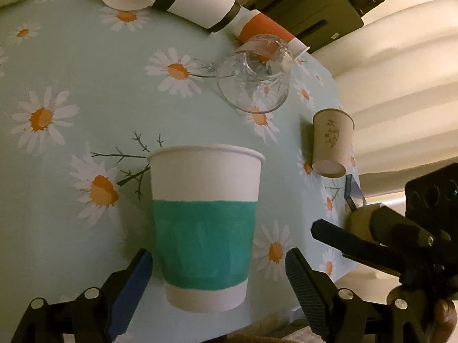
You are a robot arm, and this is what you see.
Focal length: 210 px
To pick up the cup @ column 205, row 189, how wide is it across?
6 cm
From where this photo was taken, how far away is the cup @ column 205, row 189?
10 cm
